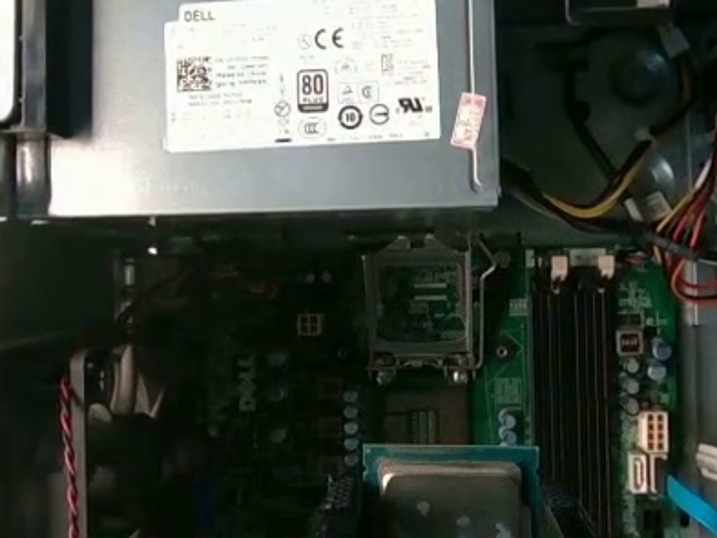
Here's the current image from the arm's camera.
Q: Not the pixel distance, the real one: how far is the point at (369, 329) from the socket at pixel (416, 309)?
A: The distance is about 0.025 meters.
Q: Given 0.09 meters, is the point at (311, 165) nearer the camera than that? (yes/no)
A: no
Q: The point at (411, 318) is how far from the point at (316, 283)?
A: Somewhere around 0.047 meters.
